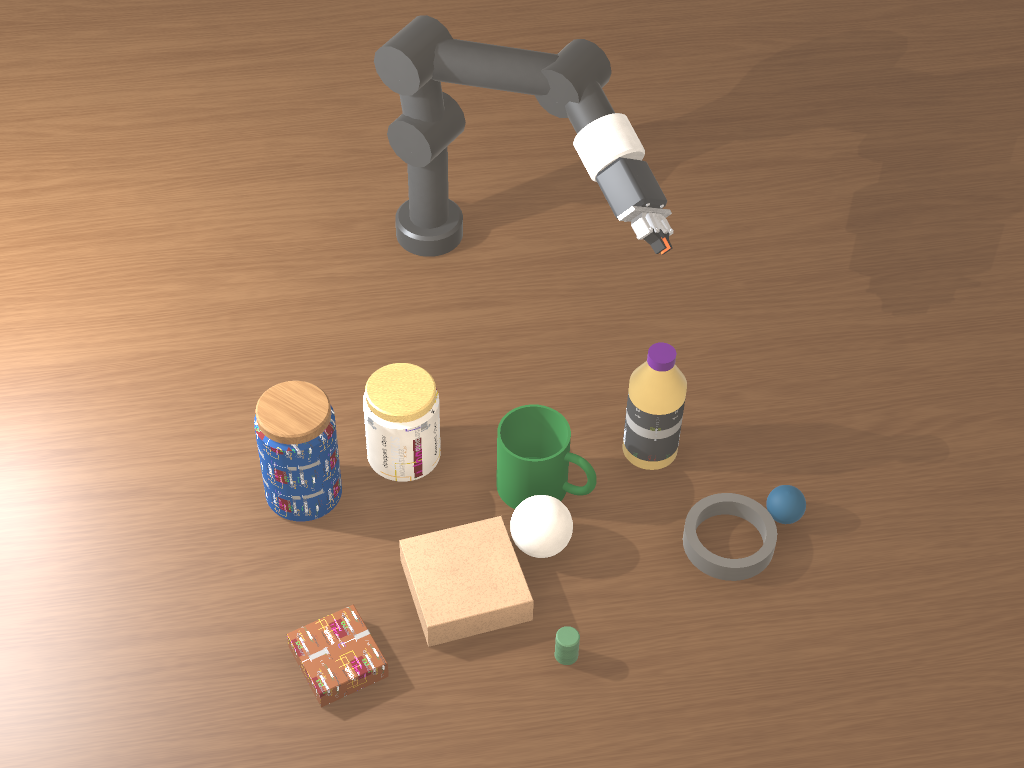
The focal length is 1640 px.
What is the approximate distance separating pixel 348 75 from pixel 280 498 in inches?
30.33

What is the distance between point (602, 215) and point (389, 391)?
489 mm

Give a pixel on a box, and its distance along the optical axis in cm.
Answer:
(337, 655), 164.2 cm

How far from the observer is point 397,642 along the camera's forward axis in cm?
168.4

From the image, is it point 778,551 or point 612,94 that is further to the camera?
point 612,94

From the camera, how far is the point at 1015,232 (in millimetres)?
2101

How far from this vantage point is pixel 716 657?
66.08 inches

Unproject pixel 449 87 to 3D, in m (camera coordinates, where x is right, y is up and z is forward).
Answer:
(-0.087, 0.412, 2.274)

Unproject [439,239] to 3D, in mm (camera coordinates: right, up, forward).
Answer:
(-90, 179, 2030)

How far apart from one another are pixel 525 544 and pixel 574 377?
278 millimetres

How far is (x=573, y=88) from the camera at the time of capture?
1858 mm

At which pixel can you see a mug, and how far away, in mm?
(537, 442), 1821 mm

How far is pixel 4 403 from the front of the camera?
6.185ft

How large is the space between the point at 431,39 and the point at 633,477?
544 millimetres

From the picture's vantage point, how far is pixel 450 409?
1890mm

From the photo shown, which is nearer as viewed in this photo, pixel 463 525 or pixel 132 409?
pixel 463 525

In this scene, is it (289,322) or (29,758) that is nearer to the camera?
(29,758)

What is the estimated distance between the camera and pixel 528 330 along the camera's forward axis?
1974 mm

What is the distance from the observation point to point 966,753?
5.286 ft
